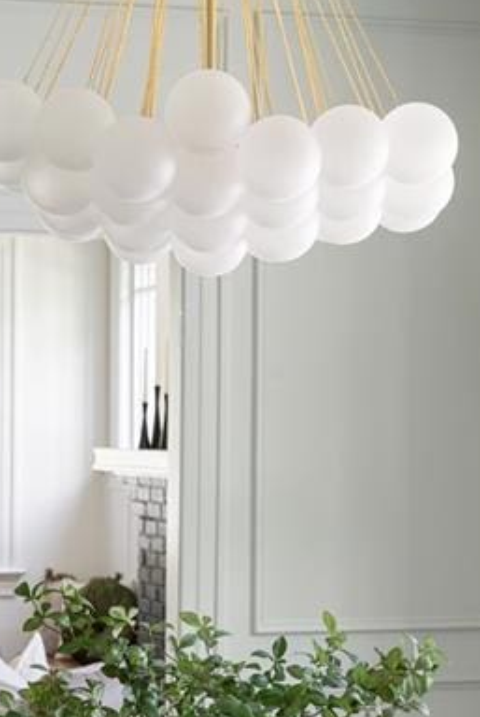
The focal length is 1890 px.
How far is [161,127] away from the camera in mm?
2901

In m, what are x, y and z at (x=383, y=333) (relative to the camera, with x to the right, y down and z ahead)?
(0.43, -0.07, 5.62)

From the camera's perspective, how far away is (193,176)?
2.88 m

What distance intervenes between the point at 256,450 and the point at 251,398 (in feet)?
0.50

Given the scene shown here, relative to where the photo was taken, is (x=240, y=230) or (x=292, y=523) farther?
(x=292, y=523)

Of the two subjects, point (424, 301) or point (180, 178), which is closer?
point (180, 178)

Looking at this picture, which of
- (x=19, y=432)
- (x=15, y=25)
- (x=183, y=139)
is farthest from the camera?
(x=19, y=432)

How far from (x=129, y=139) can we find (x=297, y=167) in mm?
258

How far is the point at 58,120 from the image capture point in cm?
295

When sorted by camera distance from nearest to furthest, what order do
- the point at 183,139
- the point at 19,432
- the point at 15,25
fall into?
the point at 183,139
the point at 15,25
the point at 19,432

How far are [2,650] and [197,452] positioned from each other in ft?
14.3

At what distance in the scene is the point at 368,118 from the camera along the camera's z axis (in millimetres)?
2935

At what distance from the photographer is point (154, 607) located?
27.7ft

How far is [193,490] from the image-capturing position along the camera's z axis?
5399 millimetres

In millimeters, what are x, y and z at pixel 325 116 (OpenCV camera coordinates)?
(133, -375, 2959)

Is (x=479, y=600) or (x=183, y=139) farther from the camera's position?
(x=479, y=600)

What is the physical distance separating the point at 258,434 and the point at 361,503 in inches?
14.9

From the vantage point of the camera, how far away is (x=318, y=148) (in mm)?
2876

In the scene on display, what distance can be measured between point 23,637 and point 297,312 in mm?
4409

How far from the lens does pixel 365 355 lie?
5603 mm

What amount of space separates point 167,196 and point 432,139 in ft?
1.43

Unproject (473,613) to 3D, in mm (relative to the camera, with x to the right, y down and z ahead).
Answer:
(696, 761, 5645)

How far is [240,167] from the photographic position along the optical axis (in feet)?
9.42
